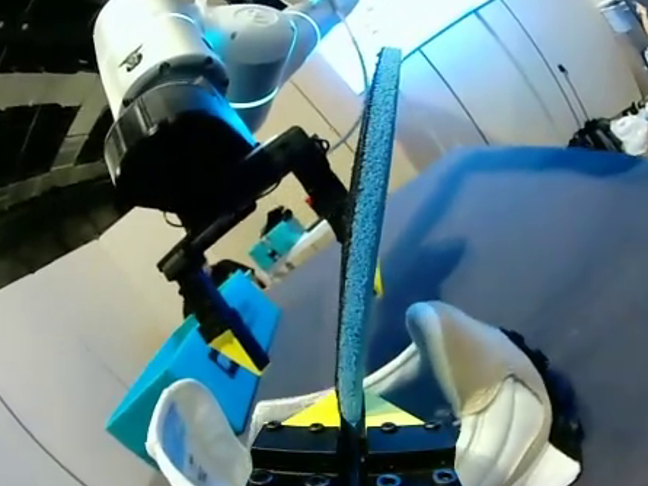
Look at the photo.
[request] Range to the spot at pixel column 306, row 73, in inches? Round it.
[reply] Somewhere near 76 inches.
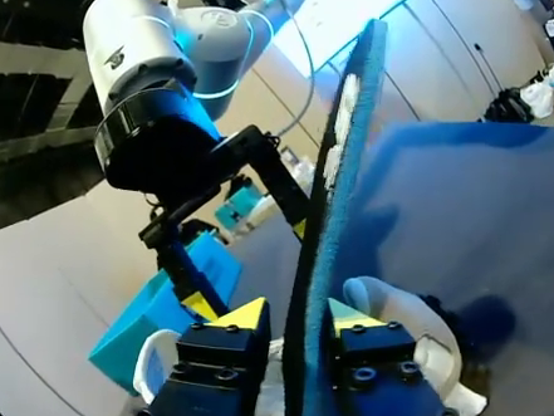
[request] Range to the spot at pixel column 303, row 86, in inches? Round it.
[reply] Somewhere near 77 inches.
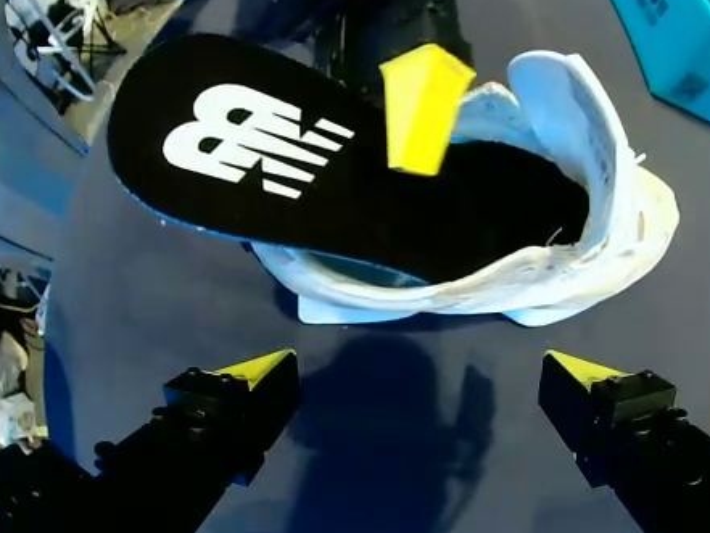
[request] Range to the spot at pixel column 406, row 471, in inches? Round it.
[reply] Somewhere near 8 inches.
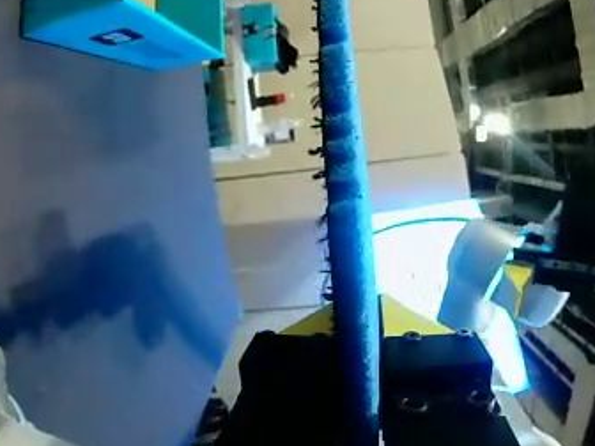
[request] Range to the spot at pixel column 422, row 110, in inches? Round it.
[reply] Somewhere near 86 inches.
